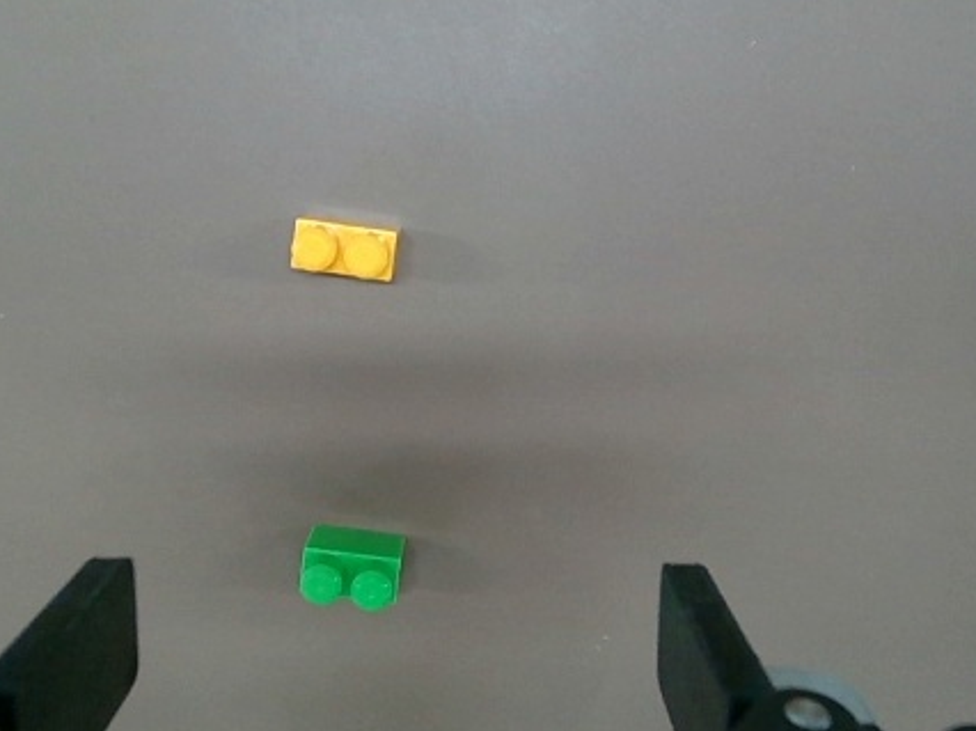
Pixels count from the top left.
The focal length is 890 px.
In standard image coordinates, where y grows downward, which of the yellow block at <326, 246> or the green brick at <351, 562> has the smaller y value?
the yellow block
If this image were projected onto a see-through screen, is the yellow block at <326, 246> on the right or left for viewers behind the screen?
right
